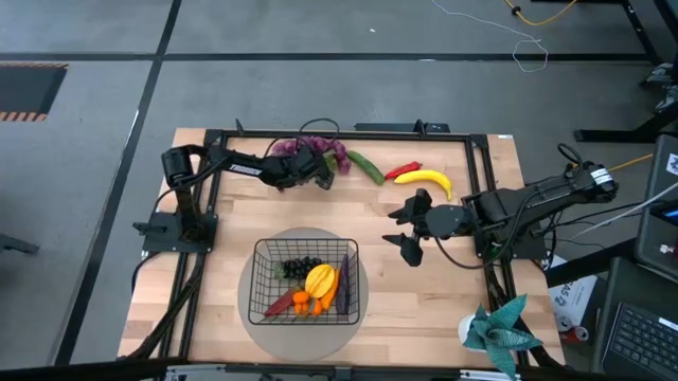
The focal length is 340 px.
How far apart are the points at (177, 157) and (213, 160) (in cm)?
7.2
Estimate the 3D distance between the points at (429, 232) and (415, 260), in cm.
7.0
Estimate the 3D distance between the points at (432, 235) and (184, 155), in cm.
56.5
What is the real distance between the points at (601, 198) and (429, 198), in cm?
34.1
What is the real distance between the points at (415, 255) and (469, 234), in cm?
12.0
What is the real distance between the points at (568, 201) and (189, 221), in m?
0.93
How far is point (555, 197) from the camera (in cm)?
65.7
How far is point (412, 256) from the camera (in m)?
0.72
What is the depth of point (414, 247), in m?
0.72
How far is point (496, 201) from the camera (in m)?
0.67
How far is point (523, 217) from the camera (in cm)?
86.3
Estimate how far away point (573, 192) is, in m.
0.66
